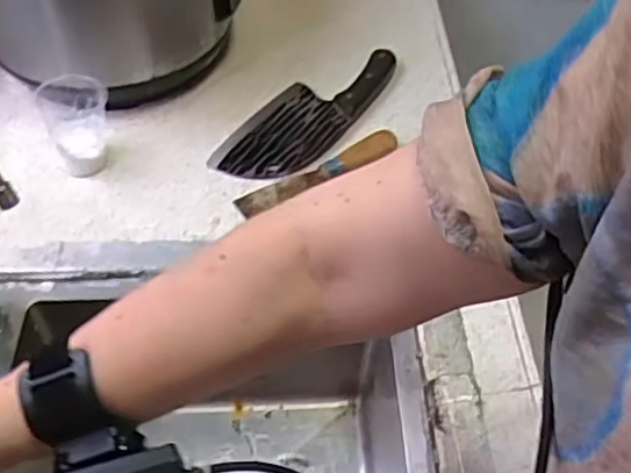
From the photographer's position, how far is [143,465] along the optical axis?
0.347 meters

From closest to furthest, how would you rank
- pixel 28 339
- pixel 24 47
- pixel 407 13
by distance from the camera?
pixel 28 339 < pixel 24 47 < pixel 407 13

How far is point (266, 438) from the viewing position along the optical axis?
72.5cm

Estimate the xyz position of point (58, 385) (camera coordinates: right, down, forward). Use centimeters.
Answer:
(-12.1, 7.0, 34.0)

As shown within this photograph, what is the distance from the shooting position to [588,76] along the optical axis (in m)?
0.243

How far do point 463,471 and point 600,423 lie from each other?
0.916 ft

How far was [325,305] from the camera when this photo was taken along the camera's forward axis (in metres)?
0.336

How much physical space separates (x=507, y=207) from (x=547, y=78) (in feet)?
0.162

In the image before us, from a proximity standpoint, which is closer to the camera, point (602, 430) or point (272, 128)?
point (602, 430)

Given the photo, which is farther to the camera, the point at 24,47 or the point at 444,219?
the point at 24,47

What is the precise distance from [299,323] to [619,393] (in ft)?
0.469

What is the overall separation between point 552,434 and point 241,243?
6.12 inches

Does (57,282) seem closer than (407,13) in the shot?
Yes

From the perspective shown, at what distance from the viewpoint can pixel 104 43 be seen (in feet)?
2.326

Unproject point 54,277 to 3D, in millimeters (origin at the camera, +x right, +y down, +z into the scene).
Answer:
(-231, 35, 634)

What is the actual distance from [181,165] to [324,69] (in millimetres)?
228

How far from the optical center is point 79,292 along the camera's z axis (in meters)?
0.637

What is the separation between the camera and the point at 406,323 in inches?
13.44

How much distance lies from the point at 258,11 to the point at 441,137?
2.221ft

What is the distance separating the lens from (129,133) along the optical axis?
0.761 meters

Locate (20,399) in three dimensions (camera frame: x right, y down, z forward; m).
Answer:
(-0.140, 0.077, 0.342)

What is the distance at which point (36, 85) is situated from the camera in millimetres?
756

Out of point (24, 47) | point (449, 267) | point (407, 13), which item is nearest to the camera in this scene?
point (449, 267)
